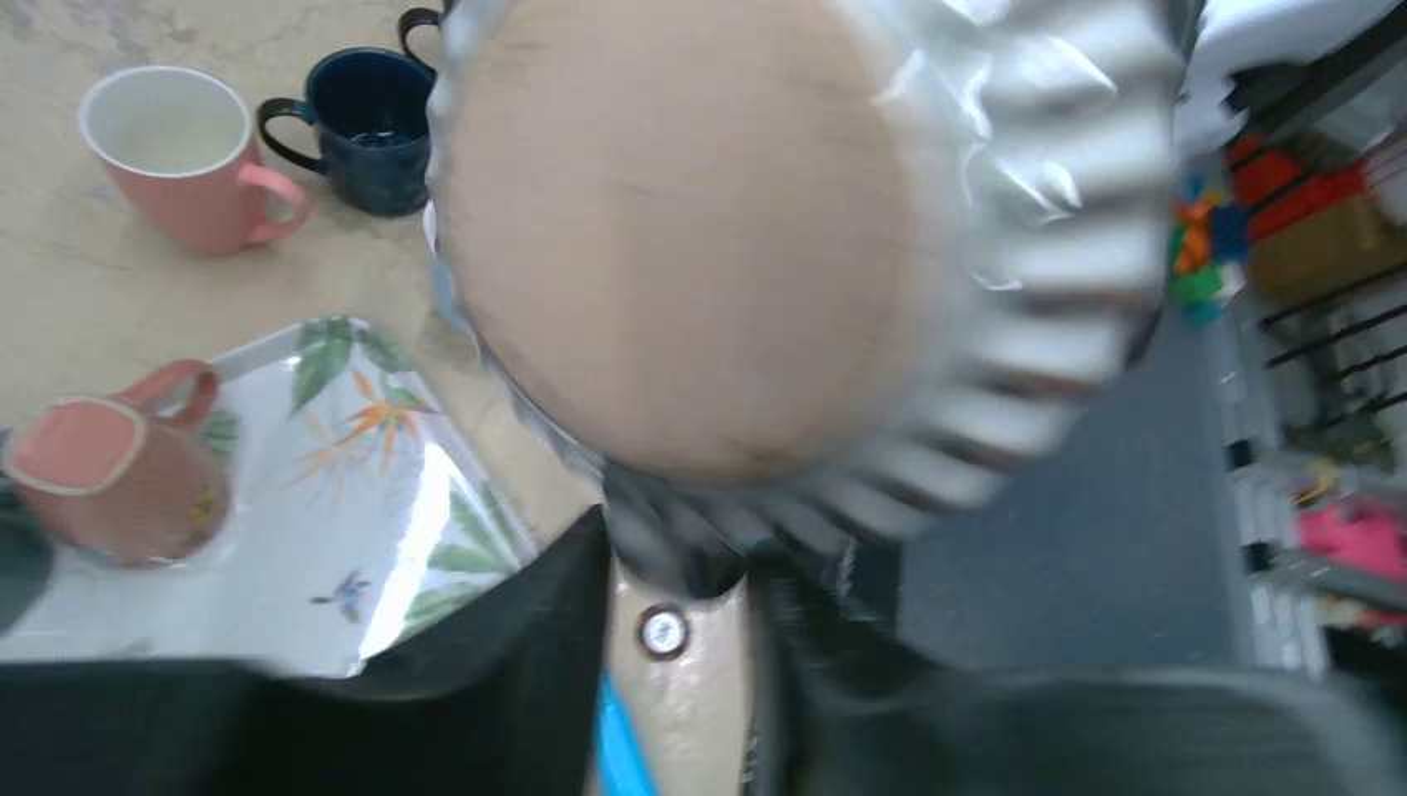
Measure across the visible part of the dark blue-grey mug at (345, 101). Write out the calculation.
True size: about 10.2 cm
Endpoints: (340, 197), (348, 50)
Size in the image = sqrt((348 - 340)^2 + (197 - 50)^2) = 147 px
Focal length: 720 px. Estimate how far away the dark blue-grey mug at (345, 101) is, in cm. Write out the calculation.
Distance from the camera = focal length * true size / size in the image = 720 * 10.2 / 147 = 50.0 cm
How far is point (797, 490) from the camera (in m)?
0.102
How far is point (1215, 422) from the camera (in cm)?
77.2
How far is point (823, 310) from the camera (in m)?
0.090
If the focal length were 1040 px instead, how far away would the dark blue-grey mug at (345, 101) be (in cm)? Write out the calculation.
Distance from the camera = focal length * true size / size in the image = 1040 * 10.2 / 147 = 72.2 cm
